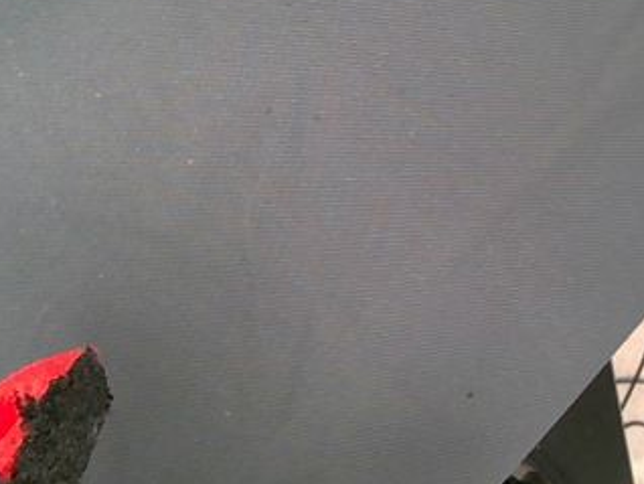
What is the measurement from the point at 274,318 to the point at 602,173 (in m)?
0.113

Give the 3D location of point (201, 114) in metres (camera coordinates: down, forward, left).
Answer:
(-0.031, 0.194, 0.029)

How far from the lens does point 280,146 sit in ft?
0.661

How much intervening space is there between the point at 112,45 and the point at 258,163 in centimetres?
4.4

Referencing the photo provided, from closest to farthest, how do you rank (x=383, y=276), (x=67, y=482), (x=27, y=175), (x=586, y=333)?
(x=67, y=482), (x=27, y=175), (x=383, y=276), (x=586, y=333)

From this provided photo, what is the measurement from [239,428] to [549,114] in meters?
0.126

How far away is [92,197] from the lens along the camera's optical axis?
0.186m

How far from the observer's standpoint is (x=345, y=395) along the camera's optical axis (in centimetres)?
20.8

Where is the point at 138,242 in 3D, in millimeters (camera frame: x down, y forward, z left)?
(0, 190, 42)

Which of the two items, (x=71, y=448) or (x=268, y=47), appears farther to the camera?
(x=268, y=47)

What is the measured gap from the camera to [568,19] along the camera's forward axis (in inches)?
9.19

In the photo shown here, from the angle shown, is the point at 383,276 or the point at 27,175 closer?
the point at 27,175

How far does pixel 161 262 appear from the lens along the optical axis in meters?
0.191

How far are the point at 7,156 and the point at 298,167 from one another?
0.221 feet

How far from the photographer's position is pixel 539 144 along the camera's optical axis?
23.0 centimetres

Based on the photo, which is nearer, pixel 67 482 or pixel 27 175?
pixel 67 482

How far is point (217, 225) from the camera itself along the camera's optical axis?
19.6cm

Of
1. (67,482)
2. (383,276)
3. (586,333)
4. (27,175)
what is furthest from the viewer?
(586,333)

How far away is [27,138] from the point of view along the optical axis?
181 millimetres

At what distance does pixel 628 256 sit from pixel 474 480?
0.085 m

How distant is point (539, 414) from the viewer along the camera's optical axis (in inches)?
9.08

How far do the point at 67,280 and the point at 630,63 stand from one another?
179 millimetres

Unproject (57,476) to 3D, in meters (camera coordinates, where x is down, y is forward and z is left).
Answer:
(0.026, 0.091, 0.029)
